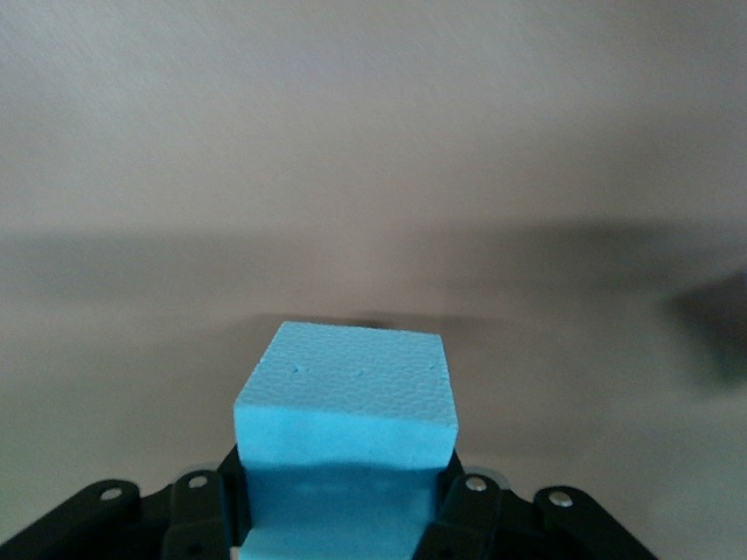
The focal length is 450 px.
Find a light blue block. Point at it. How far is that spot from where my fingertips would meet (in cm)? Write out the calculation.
Where the fingertips would meet: pixel (348, 455), depth: about 16.4 cm
Light blue block: pixel (346, 414), depth: about 11.8 cm
Forward = object depth - fingertip depth = 11.8 - 16.4 = -4.6 cm
Right of the fingertips: about 0.2 cm
Down from the fingertips: about -2.8 cm
Total distance = sqrt(forward^2 + right^2 + down^2) = sqrt((-4.6)^2 + 0.2^2 + (-2.8)^2) = 5.4 cm
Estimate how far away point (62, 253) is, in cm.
19.7
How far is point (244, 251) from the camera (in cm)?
19.9
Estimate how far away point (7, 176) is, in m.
0.187
